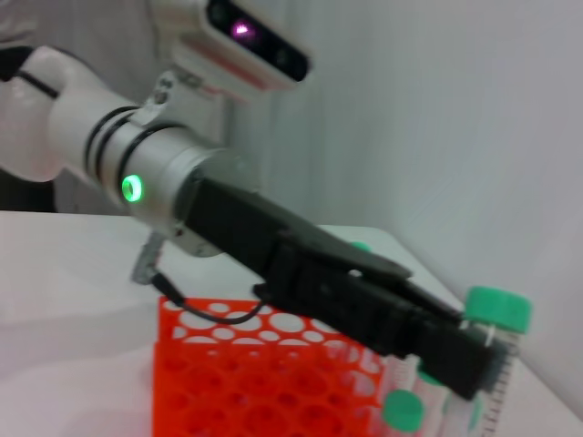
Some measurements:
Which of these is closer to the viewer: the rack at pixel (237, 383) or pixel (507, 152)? the rack at pixel (237, 383)
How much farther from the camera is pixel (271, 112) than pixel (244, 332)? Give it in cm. 72.9 centimeters
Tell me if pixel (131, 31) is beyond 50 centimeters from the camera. yes
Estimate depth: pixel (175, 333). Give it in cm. 41.8 centimeters
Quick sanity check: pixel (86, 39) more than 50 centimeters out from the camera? yes
